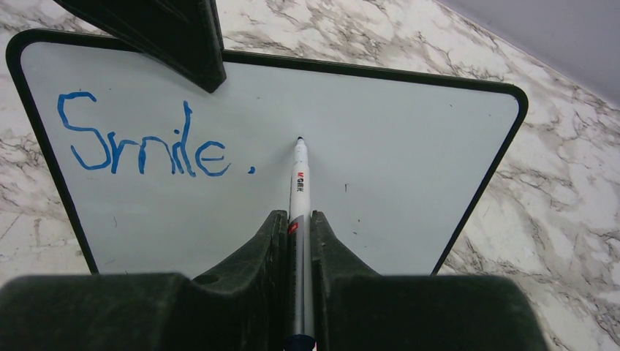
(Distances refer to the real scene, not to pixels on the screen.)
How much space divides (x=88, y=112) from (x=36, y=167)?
195mm

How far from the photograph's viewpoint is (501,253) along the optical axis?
0.379 meters

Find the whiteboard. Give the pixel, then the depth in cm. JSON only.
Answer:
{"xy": [409, 168], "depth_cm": 22.2}

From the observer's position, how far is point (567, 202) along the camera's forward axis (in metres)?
0.425

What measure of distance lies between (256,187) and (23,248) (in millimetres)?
240

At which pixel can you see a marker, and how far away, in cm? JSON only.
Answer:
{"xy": [300, 183], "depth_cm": 15.6}

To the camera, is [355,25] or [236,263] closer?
[236,263]

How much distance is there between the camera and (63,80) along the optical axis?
0.166 meters

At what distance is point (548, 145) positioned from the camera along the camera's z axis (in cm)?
45.1

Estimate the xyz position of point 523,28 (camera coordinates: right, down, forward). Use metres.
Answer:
(0.335, -0.238, 0.498)

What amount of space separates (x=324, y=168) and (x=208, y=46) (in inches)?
4.03

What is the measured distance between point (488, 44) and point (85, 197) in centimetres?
56.4

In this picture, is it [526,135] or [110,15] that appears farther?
[526,135]

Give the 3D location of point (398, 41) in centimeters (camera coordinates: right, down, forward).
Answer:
(12.5, -19.9, 45.9)

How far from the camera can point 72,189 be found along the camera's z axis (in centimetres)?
20.5

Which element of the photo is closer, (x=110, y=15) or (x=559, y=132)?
(x=110, y=15)

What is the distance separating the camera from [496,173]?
416 mm

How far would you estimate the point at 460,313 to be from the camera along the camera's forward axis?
3.2 centimetres

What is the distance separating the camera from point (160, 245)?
9.51 inches
